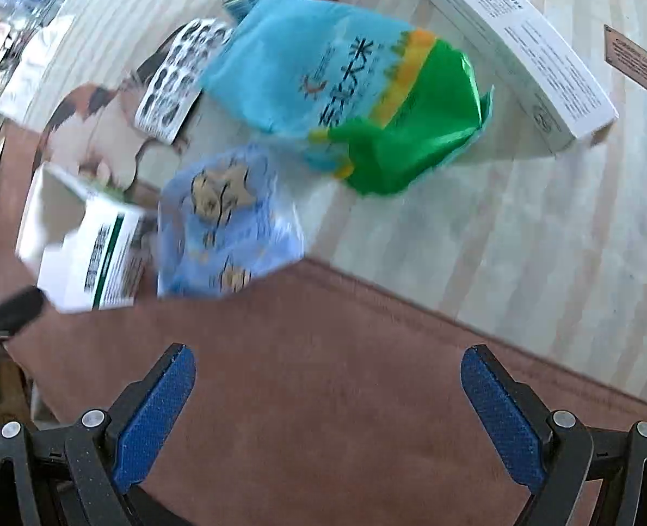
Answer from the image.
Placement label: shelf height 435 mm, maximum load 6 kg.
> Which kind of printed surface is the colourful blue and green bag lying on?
A pale striped surface
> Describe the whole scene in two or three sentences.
Several packages lie on a pale striped surface beside a brown covering, including a colourful bag, a blue pouch with cartoon animals, a blister pack and white boxes. Two black gripper fingers with blue textured pads reach in from the bottom corners.
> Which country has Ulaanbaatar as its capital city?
Mongolia
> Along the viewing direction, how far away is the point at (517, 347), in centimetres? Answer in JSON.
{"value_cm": 19.4}
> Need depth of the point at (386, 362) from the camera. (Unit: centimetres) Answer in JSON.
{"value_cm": 21.4}
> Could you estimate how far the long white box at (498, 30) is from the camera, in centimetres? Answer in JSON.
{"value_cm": 16.6}
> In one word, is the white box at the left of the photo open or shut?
Open
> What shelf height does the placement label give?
The label gives a shelf height of 435 mm.
